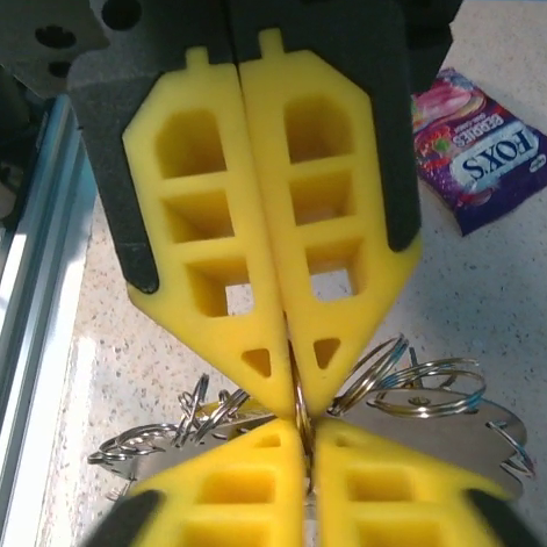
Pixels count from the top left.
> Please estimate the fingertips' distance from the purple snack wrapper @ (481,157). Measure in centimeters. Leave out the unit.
34.6
